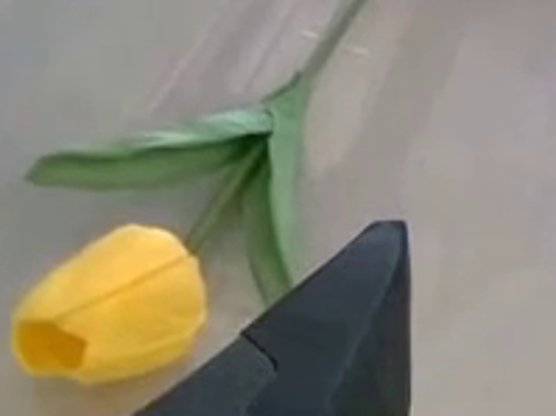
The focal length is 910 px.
Depth of the spot at (507, 113) from the viewer? Tell me briefly.

The depth is 33.6 centimetres.

Work out how far the spot at (350, 383) is from the camera's viewpoint. Tell me briefly.

The depth is 6.9 centimetres.

Which one is more distant from the lens: the spot at (378, 48) or the spot at (529, 221)? Tell me briefly.

Looks like the spot at (378, 48).

